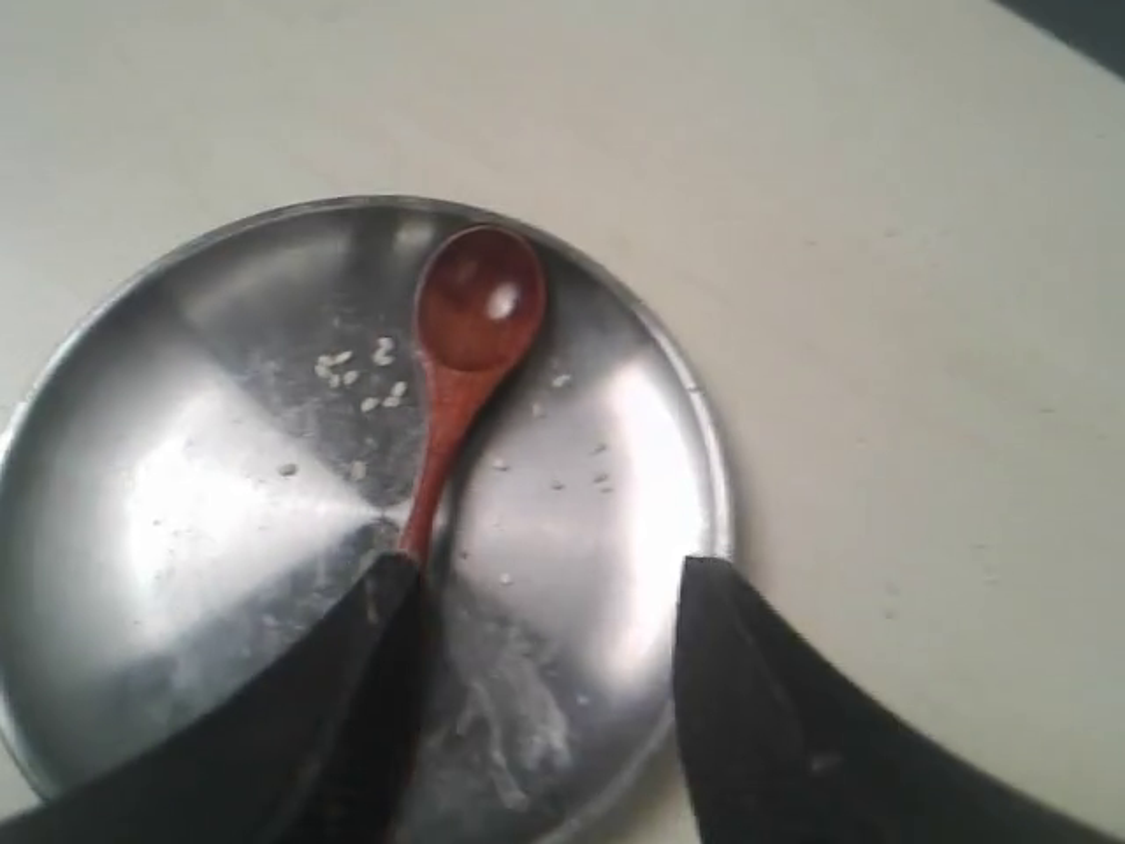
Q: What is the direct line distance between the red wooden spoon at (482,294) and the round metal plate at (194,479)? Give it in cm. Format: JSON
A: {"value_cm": 9.9}
